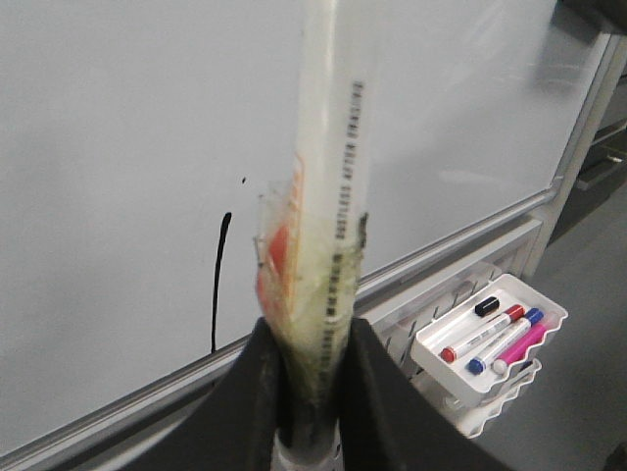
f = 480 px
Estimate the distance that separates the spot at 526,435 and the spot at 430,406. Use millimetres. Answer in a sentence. The distance of the spot at 526,435 from the spot at 430,406 is about 1408 mm.
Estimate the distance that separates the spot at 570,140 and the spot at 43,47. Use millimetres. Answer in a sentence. The distance of the spot at 570,140 from the spot at 43,47 is about 543 mm.
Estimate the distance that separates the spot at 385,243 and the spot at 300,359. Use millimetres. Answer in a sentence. The distance of the spot at 385,243 from the spot at 300,359 is about 266 mm.
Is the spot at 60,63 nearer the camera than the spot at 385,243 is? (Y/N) Y
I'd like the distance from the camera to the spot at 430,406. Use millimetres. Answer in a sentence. Relative to the camera, the spot at 430,406 sits at a depth of 78 mm.
